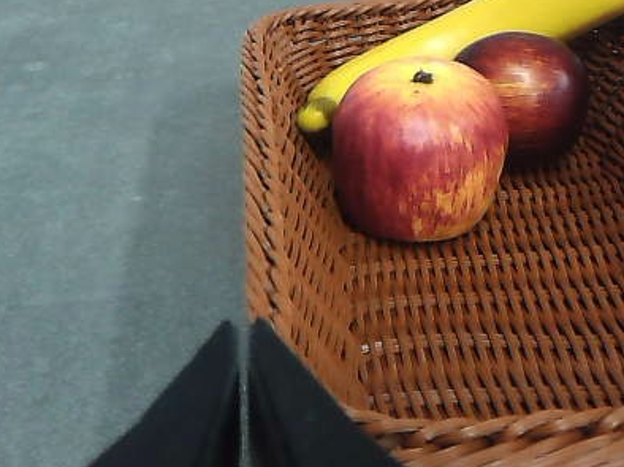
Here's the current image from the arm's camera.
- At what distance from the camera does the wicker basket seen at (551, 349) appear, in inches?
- Estimated at 9.9 in.
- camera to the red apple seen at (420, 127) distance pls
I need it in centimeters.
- That's 26.7 cm.
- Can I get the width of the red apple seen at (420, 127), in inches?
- Best guess: 2.6 in.
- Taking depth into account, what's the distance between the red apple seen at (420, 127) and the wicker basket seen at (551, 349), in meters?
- About 0.090 m, straight-line.
